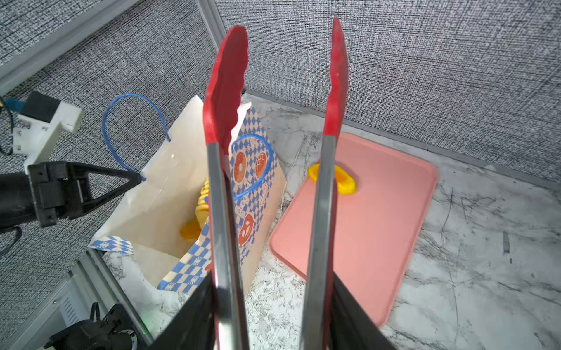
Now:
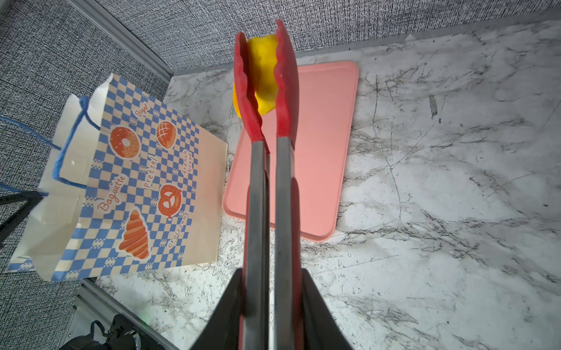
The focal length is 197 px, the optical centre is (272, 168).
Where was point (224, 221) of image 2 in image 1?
[264, 257]
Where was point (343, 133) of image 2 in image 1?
[410, 227]
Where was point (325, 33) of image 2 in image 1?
[410, 126]
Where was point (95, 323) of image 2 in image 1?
[94, 305]
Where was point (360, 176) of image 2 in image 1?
[419, 279]
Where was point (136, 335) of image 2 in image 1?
[134, 338]
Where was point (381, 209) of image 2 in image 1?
[436, 322]
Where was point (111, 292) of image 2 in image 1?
[117, 275]
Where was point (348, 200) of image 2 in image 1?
[403, 298]
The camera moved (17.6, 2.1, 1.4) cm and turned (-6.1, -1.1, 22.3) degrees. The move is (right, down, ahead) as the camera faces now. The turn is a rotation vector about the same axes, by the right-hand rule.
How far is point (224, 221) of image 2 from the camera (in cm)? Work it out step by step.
Same point in image 1: (264, 257)
Lens distortion: small
Corrected for the turn = (264, 257) rotated by (6.1, 1.1, -22.3) degrees = (297, 229)
Shift in x = 297 - 224 = 73 px
Pixels from centre = 297 - 272 = 25 px
Depth = (focal length * move right - pixels from centre * move ahead) / shift = (197 * 17.6 - 25 * 1.4) / 73 = (3467.2 - 35) / 73 = 3432.2 / 73 = 47.0 cm
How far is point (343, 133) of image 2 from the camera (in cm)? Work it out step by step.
Same point in image 1: (410, 227)
Lens distortion: small
Corrected for the turn = (410, 227) rotated by (6.1, 1.1, -22.3) degrees = (422, 149)
Shift in x = 422 - 343 = 79 px
Pixels from centre = 422 - 272 = 150 px
Depth = (focal length * move right - pixels from centre * move ahead) / shift = (197 * 17.6 - 150 * 1.4) / 79 = (3467.2 - 210) / 79 = 3257.2 / 79 = 41.2 cm
